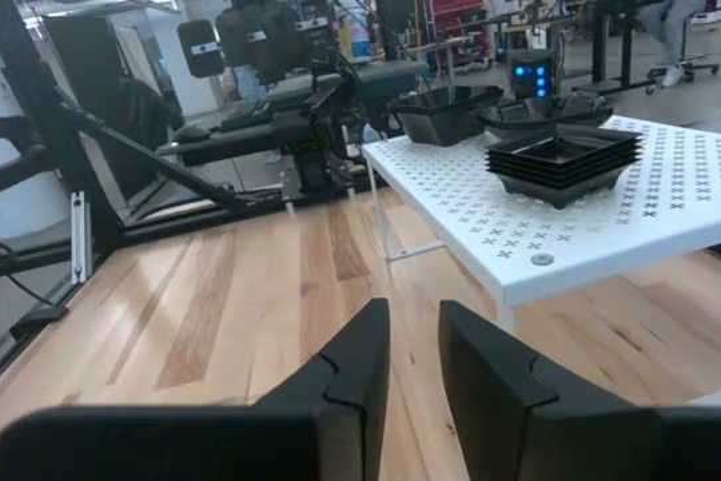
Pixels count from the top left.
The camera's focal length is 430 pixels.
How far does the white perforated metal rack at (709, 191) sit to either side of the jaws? 168 mm right
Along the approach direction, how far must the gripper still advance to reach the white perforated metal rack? 127 mm
